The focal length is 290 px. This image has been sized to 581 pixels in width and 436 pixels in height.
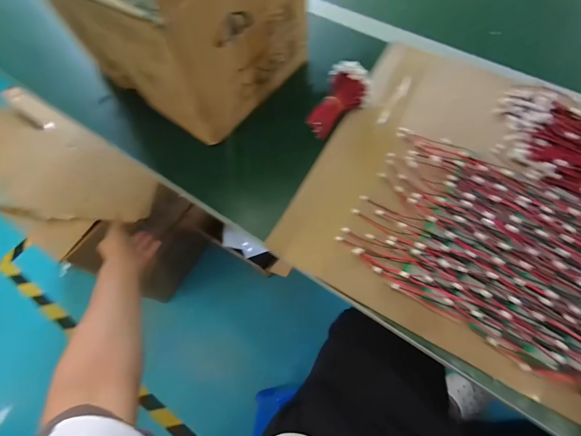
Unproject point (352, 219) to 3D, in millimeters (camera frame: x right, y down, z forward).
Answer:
(78, 1, 370)

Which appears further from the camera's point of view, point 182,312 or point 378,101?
point 182,312

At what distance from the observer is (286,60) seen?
1.407 feet

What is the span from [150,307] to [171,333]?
0.126 m

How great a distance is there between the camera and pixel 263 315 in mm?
1176

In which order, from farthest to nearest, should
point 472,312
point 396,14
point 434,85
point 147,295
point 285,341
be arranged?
point 285,341
point 147,295
point 396,14
point 434,85
point 472,312

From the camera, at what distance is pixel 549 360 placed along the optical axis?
0.939ft

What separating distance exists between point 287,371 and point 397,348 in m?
0.824

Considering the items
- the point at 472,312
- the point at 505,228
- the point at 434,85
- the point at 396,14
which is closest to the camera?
the point at 472,312

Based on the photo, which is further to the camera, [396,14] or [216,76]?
[396,14]

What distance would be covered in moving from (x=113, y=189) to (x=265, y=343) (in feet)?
2.560

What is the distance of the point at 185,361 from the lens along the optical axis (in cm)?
107.4

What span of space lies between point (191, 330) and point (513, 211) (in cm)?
107.8

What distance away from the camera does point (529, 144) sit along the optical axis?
39.0cm

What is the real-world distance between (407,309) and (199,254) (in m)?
0.942

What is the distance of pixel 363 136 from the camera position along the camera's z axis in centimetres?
41.6

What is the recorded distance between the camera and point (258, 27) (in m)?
0.348

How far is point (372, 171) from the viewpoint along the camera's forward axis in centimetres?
39.0

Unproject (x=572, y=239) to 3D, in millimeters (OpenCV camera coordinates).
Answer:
(313, 24, 327)

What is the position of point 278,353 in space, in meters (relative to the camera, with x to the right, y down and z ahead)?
(-0.046, 0.526, 1.143)

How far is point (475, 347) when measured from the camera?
31.2cm

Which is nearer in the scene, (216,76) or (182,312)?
(216,76)

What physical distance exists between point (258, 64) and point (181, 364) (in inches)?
41.71
